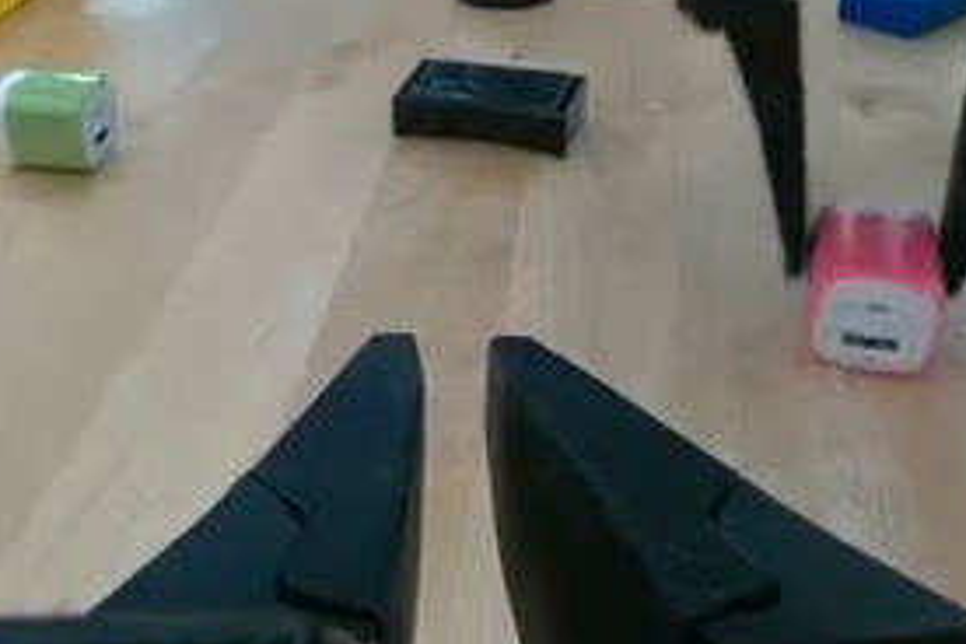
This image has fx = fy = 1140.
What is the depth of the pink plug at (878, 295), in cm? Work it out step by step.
Real size ≈ 3.9 cm
Edges: (878, 211), (878, 372)
Size in pixels = 372 - 211 = 161 px
Distance from the camera = focal length × real size / size in pixels = 1140 × 3.9 / 161 = 27.6 cm
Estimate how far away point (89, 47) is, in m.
0.494
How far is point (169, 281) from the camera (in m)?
0.327
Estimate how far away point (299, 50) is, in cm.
47.6
